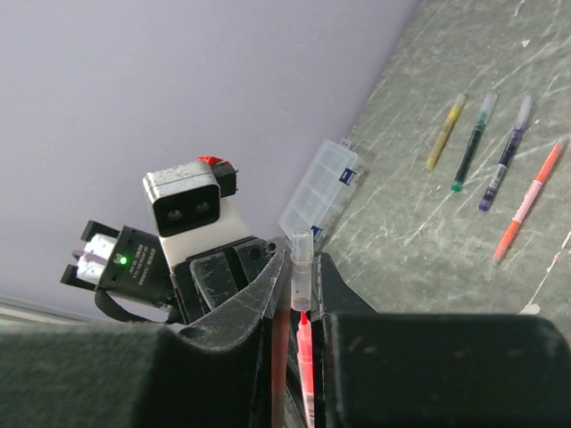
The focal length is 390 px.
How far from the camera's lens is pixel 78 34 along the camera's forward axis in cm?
62.2

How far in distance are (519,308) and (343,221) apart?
356 millimetres

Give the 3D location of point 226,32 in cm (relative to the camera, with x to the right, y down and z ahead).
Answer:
(-10.3, -31.9, 68.8)

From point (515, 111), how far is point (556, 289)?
232 millimetres

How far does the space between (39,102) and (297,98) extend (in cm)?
43.0

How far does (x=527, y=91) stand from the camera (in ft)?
1.479

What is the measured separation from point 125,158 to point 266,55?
1.026 ft

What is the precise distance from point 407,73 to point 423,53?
4.3cm

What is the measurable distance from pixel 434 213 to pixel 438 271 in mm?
84

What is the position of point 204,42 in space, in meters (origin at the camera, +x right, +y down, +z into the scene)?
(-0.139, -0.298, 0.682)

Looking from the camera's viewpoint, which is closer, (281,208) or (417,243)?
(417,243)

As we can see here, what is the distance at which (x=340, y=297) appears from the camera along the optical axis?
95mm

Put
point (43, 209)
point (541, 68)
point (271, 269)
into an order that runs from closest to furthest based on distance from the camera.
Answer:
point (271, 269) < point (541, 68) < point (43, 209)

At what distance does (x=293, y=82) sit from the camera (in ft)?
2.473

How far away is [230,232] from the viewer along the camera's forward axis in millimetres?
285

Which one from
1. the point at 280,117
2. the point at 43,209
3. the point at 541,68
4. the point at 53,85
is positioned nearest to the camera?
the point at 541,68

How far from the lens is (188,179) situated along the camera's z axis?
0.253 m

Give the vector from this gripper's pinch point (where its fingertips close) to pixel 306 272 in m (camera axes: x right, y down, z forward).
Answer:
(0.000, 0.004, -0.003)

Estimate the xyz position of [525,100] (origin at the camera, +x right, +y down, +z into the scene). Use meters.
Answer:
(0.287, -0.136, 0.436)

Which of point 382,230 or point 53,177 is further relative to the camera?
point 53,177

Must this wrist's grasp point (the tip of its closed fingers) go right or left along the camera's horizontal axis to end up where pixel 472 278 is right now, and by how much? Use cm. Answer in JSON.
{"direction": "right", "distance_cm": 20.4}

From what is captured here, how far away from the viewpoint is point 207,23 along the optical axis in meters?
0.675

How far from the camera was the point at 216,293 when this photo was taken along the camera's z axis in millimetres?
241

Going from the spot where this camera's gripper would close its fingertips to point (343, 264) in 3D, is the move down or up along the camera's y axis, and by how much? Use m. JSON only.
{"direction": "down", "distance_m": 0.065}

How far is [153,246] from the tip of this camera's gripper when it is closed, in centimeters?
21.9

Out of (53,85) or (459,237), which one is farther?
(53,85)

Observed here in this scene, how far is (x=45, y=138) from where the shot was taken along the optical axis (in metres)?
0.649
